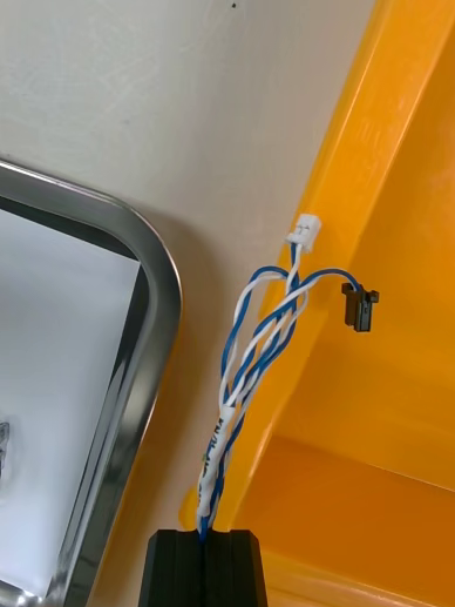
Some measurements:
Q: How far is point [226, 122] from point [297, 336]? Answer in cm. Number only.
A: 9.2
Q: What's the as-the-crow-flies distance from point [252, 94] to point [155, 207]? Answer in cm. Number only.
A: 5.6
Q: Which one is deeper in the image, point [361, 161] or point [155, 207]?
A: point [155, 207]
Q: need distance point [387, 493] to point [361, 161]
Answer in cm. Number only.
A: 15.5
